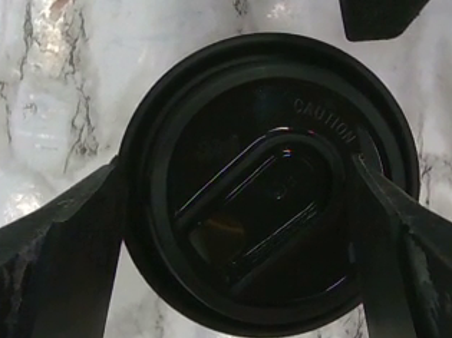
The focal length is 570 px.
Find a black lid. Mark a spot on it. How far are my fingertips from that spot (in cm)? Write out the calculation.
Where the fingertips would meet: at (234, 180), depth ≈ 14.9 cm
Black lid: at (240, 142), depth ≈ 15.2 cm
Ahead = object depth - fingertip depth = 15.2 - 14.9 = 0.3 cm
Right of the fingertips ≈ 0.1 cm
Down from the fingertips ≈ -1.0 cm
Distance = √(ahead² + right² + down²) = √(0.3² + 0.1² + (-1.0)²) = 1.0 cm
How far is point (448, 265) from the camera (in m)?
0.082
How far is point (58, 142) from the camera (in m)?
0.253
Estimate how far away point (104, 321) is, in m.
0.129
